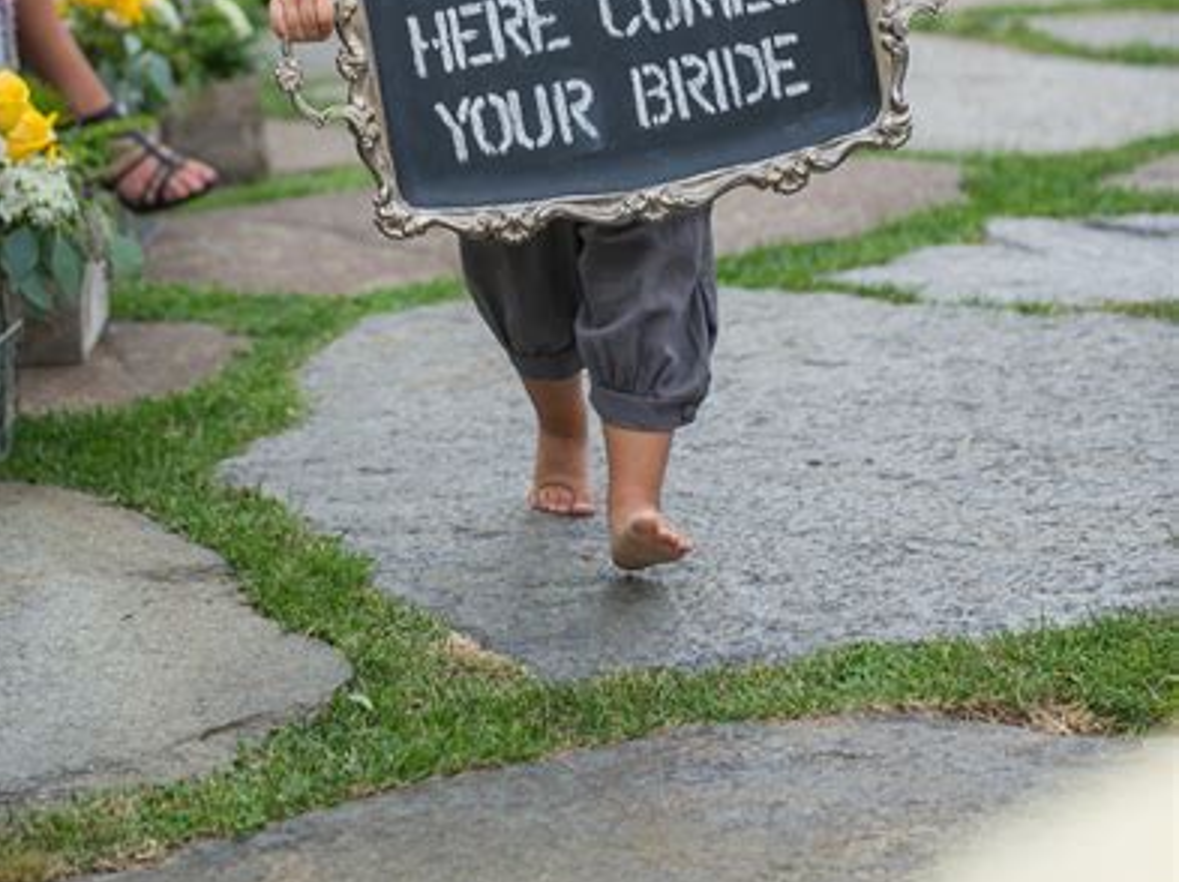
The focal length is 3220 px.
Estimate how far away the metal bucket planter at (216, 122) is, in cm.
651.6
